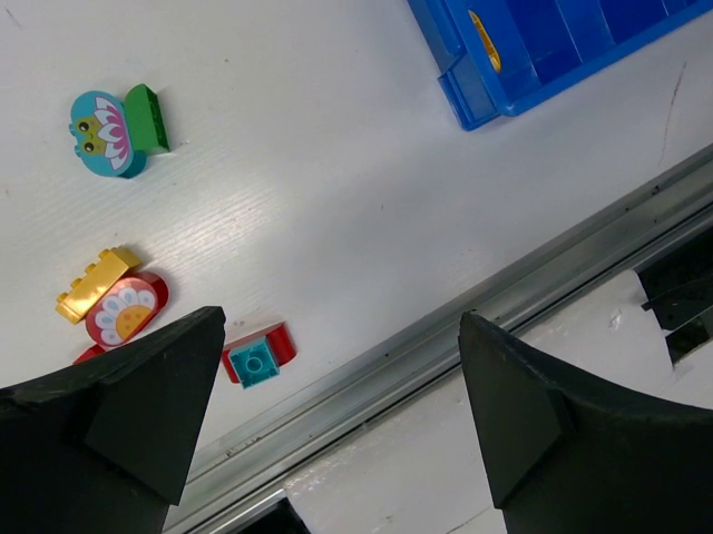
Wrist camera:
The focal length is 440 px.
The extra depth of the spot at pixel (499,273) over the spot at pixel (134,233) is 5.5 cm.
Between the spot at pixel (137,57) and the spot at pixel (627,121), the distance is 44.8 cm.
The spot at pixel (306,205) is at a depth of 38.5 cm.
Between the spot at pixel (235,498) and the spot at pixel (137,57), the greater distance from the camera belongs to the spot at pixel (235,498).
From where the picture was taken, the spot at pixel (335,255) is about 39.5 cm away.
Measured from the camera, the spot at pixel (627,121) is 42.1 cm away.
